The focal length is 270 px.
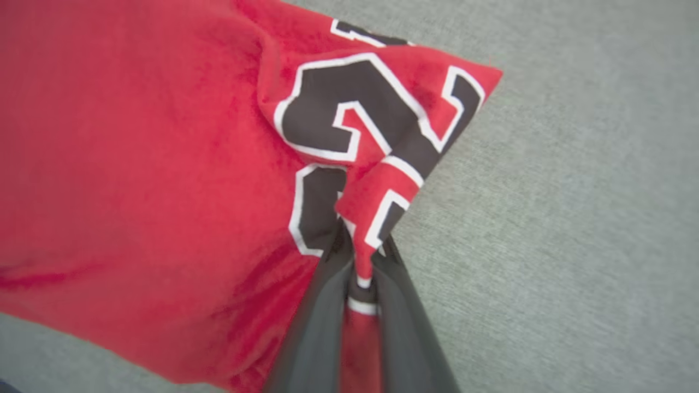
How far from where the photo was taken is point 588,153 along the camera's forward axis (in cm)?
12.9

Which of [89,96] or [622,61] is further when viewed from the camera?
[622,61]

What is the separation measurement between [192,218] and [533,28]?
189mm

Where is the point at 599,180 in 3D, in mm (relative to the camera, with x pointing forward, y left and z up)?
(128, -124, 7)

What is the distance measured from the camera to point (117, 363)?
0.339 feet

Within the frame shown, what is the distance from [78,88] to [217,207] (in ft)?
0.251

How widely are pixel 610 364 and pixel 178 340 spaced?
0.189 m

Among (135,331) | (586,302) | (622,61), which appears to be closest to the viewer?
(135,331)

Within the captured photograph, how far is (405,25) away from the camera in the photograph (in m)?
0.127

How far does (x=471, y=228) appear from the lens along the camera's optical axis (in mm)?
117

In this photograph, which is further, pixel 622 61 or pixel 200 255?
pixel 622 61

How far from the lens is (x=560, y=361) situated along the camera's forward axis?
11.5cm

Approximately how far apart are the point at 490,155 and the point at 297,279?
0.329 feet

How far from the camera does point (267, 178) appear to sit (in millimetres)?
110

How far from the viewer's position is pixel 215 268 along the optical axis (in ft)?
0.333

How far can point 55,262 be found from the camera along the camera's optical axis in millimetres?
98

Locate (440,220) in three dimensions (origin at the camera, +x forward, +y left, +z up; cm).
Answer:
(11.5, -4.0, -1.1)

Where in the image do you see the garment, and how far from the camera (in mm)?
(163, 163), 105 mm
